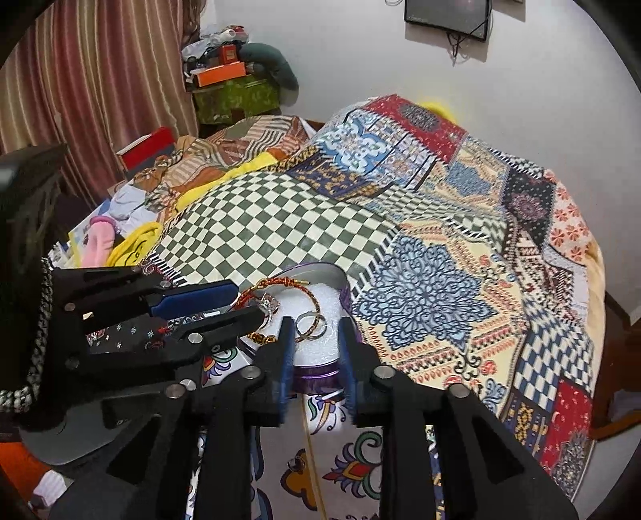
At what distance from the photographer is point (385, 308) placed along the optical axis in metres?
0.213

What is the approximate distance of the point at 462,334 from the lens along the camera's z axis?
6.47 inches

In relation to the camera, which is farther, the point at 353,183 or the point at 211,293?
the point at 353,183

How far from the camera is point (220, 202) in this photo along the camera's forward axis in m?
0.284

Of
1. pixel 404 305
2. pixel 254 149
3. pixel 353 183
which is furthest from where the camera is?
pixel 254 149

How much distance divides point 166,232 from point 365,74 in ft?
4.455

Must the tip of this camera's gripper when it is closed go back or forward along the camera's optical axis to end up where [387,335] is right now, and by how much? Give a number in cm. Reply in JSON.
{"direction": "forward", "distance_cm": 6.1}

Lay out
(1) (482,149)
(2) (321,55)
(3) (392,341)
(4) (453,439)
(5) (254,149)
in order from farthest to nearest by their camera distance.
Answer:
1. (2) (321,55)
2. (5) (254,149)
3. (1) (482,149)
4. (3) (392,341)
5. (4) (453,439)

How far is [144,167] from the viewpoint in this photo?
854 millimetres

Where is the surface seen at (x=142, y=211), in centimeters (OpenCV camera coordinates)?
(-49.8, -15.7, 59.0)

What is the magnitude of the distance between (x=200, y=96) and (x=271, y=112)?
0.520m

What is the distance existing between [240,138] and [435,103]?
38.69 inches

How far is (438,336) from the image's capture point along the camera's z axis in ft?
0.552

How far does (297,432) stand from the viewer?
126 mm

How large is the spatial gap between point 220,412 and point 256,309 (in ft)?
0.262

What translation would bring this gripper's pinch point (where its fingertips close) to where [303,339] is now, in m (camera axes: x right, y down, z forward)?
(-0.007, 0.014, 0.033)

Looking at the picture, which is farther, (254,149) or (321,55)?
(321,55)

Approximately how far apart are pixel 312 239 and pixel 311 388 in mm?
154

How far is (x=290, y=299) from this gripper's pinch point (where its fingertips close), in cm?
6.5

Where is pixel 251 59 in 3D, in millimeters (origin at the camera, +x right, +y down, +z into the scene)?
(-350, -1196, 1039)

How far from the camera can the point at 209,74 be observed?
0.999 metres

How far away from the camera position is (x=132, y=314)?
0.372 feet

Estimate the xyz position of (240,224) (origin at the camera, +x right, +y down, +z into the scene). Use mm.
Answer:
(-79, -45, 264)

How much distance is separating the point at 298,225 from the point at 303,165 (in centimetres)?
16.3

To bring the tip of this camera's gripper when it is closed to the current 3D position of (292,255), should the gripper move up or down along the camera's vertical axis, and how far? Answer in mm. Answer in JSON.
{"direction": "up", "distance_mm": 46}

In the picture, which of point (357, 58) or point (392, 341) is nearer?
point (392, 341)

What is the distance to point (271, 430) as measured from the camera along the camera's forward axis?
0.418 feet
